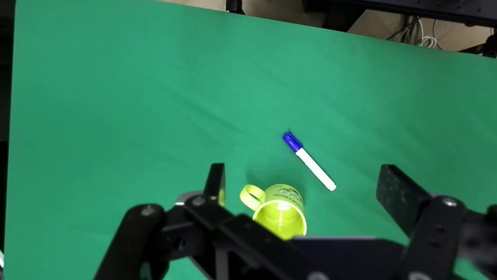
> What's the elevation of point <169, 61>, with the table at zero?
0.0 centimetres
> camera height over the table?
51.8 centimetres
